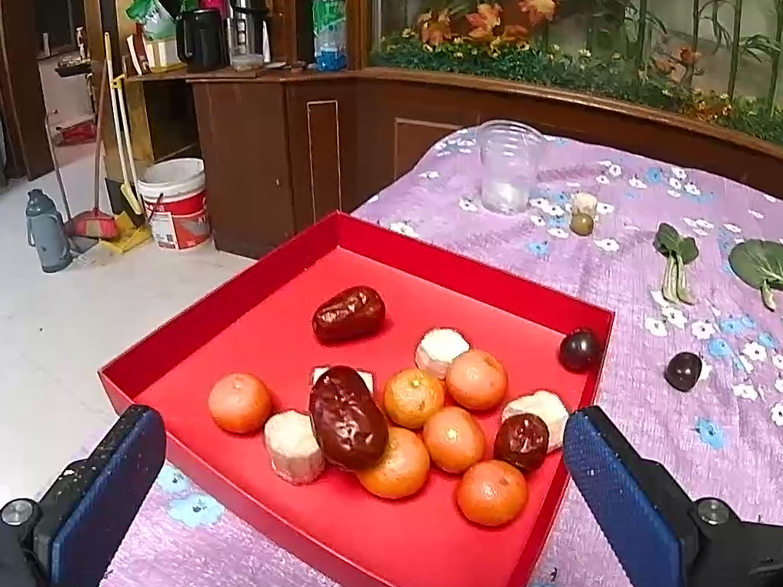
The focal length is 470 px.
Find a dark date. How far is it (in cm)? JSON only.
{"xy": [348, 419], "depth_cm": 19.7}
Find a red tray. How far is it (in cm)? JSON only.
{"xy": [450, 576], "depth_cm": 17.9}
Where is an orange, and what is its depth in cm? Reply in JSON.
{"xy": [403, 468], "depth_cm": 20.4}
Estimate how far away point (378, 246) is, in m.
0.383
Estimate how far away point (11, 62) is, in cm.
243.8
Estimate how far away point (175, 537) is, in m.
0.190
